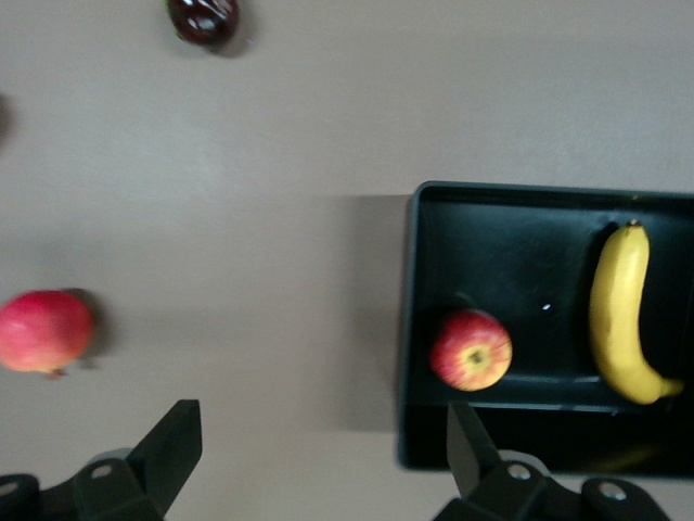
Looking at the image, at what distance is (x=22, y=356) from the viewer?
0.376 meters

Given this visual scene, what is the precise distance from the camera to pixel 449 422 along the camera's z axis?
14.8 centimetres

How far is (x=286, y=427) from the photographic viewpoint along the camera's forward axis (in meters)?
0.460

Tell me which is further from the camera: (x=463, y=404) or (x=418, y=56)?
(x=418, y=56)

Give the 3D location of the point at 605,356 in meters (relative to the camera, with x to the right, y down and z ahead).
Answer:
(0.250, 0.089, 0.408)

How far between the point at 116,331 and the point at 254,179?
219 millimetres

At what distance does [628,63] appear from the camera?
1.307 feet

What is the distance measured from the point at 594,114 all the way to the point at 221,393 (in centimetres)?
47.5

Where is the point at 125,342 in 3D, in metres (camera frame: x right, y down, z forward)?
(-0.239, 0.082, 0.443)

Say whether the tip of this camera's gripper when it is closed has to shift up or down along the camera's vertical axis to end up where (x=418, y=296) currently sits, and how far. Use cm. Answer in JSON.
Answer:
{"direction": "up", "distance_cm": 3.0}

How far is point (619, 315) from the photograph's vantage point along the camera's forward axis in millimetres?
394

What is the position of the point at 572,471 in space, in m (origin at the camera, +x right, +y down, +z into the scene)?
(0.192, 0.179, 0.361)

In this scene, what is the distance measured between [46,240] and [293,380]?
292mm

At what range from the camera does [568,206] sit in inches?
16.38

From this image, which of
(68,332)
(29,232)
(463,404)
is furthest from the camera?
(29,232)

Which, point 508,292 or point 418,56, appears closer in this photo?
point 418,56

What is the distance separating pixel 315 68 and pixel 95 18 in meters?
0.210

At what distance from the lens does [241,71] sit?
1.308ft

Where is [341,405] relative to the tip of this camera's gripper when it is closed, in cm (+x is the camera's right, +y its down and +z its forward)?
(0.0, 9.0, 29.1)

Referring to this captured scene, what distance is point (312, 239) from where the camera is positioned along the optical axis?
426mm

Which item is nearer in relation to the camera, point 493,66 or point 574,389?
point 493,66

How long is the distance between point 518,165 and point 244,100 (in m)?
0.275

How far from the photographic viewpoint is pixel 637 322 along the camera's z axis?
404mm

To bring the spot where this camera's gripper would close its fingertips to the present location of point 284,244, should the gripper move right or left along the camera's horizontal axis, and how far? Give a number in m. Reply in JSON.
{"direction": "left", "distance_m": 0.056}

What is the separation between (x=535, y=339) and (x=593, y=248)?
0.364ft

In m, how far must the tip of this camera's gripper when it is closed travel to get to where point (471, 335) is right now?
0.239

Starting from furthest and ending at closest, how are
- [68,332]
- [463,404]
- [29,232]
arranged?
[29,232]
[68,332]
[463,404]
